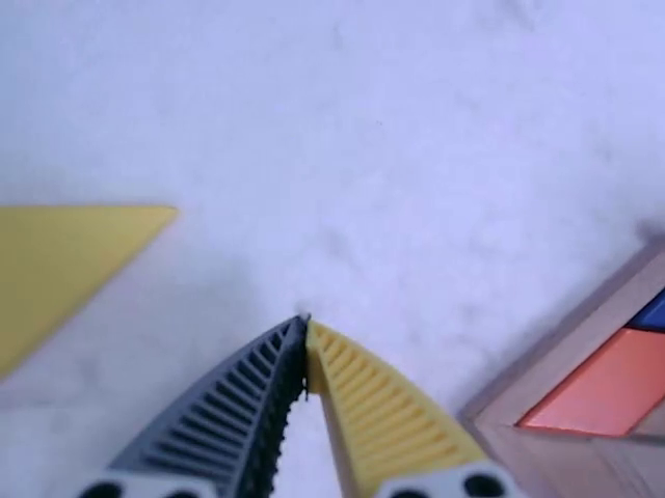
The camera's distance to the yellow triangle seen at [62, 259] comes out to 0.14 metres.
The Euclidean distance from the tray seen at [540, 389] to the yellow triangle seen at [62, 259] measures 0.16 metres.
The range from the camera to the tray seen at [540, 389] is 0.16 metres.
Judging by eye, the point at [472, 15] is 0.18 metres from the camera.
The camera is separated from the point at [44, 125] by 0.15 metres.
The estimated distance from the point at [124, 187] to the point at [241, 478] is 0.11 metres.
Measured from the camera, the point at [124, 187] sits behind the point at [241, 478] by 0.07 metres.
